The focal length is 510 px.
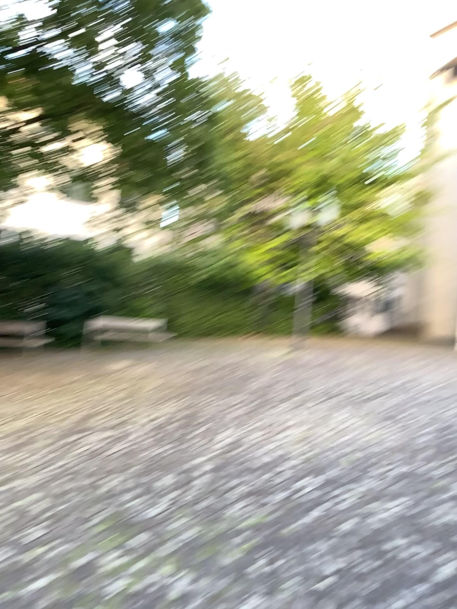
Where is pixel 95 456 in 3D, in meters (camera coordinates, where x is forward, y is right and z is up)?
(4.13, -1.08, -1.30)

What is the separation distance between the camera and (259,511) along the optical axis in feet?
10.2

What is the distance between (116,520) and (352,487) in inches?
64.1

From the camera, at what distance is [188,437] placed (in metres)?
4.72

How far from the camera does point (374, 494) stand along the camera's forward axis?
11.2ft

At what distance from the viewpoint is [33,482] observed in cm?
355

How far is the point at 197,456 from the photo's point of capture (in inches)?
164

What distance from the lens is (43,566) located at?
247 cm

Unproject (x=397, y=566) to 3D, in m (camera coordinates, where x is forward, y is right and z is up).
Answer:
(2.50, 0.84, -1.33)

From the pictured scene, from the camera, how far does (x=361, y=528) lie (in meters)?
2.91

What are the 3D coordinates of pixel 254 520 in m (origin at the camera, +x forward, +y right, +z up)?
(2.98, 0.16, -1.32)

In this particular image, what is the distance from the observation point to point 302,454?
4.27 m

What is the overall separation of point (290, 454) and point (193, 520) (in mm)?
1486

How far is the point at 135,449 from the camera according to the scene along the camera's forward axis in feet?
14.2
